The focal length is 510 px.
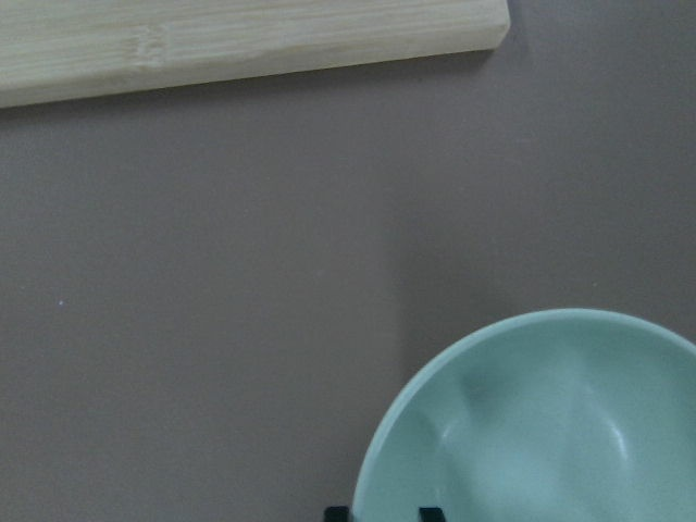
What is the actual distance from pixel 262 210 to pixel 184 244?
34mm

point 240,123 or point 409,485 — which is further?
point 240,123

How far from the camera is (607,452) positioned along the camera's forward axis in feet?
0.632

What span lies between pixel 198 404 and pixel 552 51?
0.207 meters

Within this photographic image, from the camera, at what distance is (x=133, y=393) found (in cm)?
19.7

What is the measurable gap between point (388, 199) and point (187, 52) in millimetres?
96

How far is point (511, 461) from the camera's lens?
0.194 m

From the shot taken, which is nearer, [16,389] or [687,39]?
[16,389]

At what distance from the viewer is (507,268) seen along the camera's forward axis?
0.681 feet

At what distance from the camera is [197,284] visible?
201 mm

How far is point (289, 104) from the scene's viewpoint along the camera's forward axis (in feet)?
0.685

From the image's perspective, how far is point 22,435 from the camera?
194 mm

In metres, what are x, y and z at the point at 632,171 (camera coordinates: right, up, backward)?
(0.120, 0.039, -0.213)

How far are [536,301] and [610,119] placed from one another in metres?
0.085

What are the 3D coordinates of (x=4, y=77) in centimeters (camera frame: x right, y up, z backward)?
(-13.0, 7.0, -19.0)

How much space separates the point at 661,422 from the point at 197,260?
0.185m

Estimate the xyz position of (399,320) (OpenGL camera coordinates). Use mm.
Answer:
(21, -23, -204)

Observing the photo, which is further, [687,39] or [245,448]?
[687,39]

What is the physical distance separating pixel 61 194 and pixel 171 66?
67 millimetres

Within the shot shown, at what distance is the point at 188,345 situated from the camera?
199 millimetres

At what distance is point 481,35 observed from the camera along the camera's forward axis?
0.203 meters
